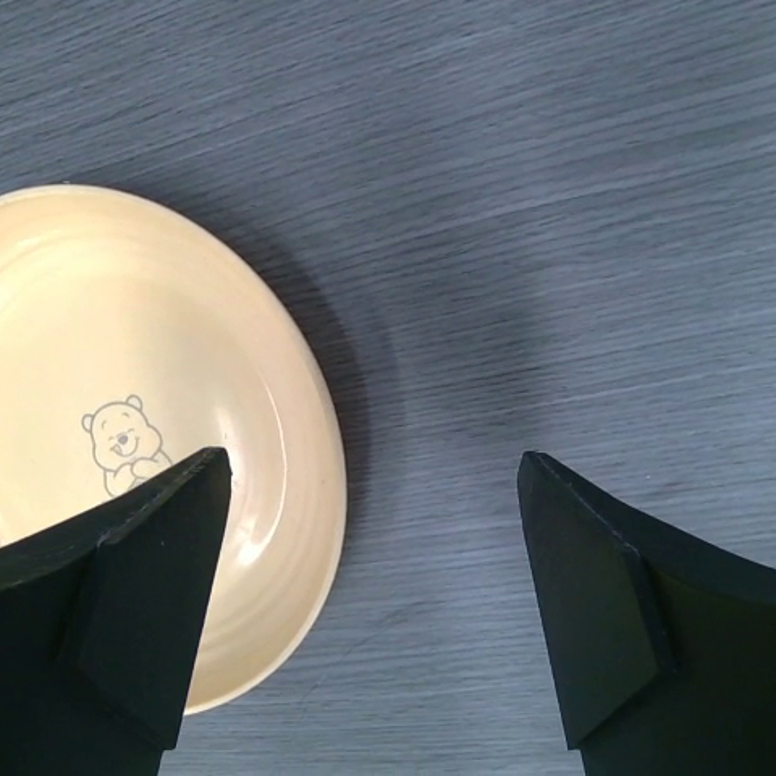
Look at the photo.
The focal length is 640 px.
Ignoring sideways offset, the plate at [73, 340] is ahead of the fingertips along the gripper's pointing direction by 3.3 inches.
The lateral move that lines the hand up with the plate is 4.5 inches left.
